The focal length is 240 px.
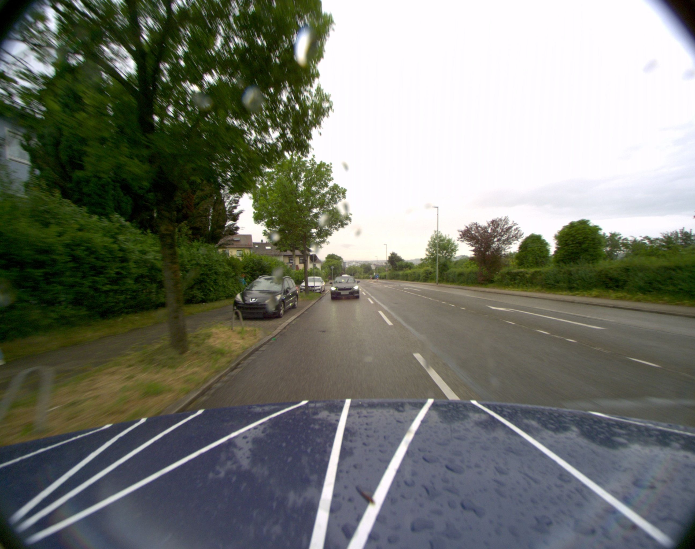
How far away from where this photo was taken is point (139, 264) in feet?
27.4

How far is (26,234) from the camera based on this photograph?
17.7 ft

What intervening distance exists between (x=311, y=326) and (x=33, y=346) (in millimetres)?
6365

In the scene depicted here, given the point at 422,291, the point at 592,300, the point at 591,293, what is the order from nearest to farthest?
1. the point at 592,300
2. the point at 591,293
3. the point at 422,291

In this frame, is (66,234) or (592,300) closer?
(66,234)

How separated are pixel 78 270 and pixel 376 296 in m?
14.0

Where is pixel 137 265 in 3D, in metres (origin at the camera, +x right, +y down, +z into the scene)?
(-6.79, -0.37, 7.83)

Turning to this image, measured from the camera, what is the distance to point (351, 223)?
55.8ft

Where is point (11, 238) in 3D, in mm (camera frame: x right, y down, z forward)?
(-7468, -843, 5399)

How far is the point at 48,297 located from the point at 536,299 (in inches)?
787

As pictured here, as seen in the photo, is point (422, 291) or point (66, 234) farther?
point (422, 291)

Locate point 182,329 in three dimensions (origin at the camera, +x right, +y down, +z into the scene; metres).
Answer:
(-5.12, 1.59, 7.51)

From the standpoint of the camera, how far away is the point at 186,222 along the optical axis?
1256 centimetres

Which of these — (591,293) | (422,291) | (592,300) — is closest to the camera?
(592,300)

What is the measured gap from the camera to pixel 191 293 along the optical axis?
1152 centimetres

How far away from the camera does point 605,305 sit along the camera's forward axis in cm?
1103

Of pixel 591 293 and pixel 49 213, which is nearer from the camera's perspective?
pixel 49 213

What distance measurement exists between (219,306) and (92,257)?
5952mm

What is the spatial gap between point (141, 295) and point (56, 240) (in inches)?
127

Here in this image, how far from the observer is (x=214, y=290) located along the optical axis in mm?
12266

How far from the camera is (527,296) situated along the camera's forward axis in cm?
1554

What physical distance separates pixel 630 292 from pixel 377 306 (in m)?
12.3

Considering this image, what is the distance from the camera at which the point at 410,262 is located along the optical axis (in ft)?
209
